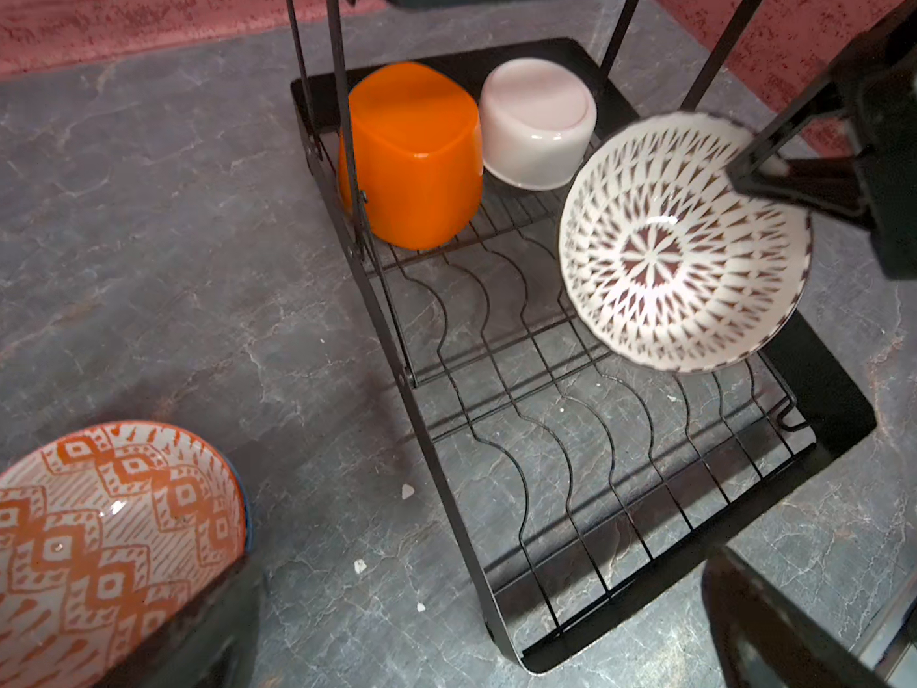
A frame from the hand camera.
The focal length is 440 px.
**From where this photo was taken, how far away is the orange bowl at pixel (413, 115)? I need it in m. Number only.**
0.302

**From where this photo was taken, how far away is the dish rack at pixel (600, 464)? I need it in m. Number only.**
0.321

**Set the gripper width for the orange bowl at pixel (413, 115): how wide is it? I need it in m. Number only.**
0.089

